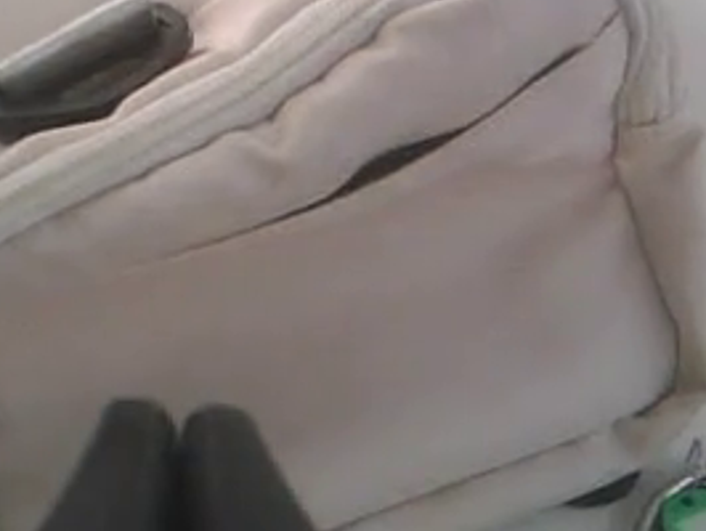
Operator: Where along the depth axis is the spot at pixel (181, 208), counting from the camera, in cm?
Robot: The spot at pixel (181, 208) sits about 23.8cm away.
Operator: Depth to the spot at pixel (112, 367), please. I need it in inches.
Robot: It's roughly 10.5in from the lens.
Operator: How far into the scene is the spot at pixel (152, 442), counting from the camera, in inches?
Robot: Roughly 4.3in from the viewpoint.
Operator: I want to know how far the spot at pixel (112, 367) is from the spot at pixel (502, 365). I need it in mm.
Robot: Best guess: 115mm.
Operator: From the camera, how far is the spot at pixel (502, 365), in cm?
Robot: 34.3cm.
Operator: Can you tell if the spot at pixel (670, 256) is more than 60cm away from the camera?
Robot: No
